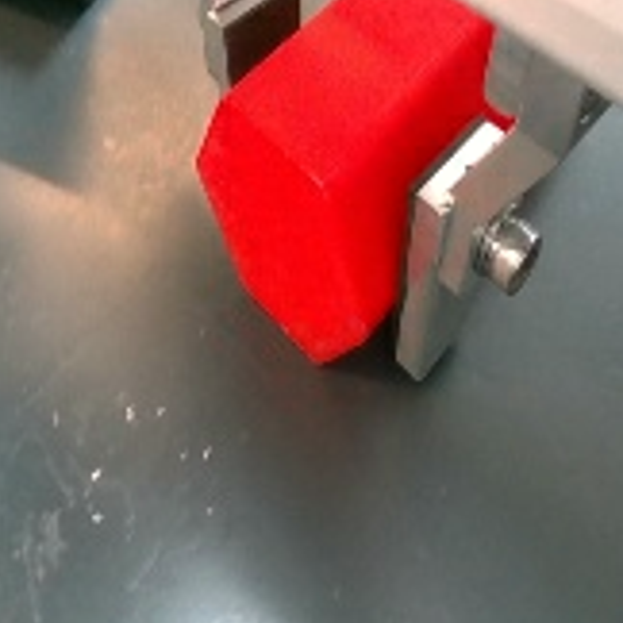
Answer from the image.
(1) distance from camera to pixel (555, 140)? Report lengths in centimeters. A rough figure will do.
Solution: 10 cm.
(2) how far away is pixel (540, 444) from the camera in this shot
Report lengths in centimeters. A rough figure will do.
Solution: 13 cm.
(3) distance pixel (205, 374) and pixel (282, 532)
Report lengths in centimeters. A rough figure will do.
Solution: 3 cm.
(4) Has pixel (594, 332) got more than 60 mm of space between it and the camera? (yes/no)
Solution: Yes.
